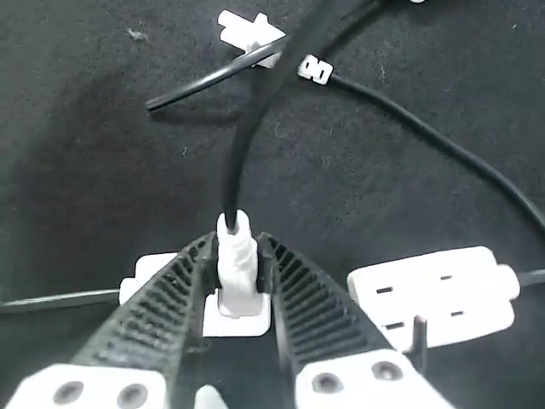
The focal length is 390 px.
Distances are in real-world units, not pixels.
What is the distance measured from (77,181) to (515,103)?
193 millimetres

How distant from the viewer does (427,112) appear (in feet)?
0.54

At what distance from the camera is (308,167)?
0.17 metres

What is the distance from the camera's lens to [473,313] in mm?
128

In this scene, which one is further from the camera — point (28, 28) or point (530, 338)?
point (28, 28)

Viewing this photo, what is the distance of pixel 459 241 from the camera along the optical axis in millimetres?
151

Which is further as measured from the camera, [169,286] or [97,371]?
[169,286]

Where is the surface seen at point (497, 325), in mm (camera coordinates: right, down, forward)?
(76, 42, 129)

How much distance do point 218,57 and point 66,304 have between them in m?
0.13

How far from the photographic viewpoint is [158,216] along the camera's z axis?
0.17m

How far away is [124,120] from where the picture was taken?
0.592ft

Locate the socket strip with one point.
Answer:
(434,294)

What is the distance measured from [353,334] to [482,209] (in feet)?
0.31

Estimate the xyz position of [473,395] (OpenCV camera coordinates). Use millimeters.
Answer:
(73, 70, 138)

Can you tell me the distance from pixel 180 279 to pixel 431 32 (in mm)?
153

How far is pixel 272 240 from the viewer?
131mm

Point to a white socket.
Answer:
(228,322)

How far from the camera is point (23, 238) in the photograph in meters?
0.17

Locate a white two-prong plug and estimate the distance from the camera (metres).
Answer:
[232, 271], 0.119 metres

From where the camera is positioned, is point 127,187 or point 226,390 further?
point 127,187
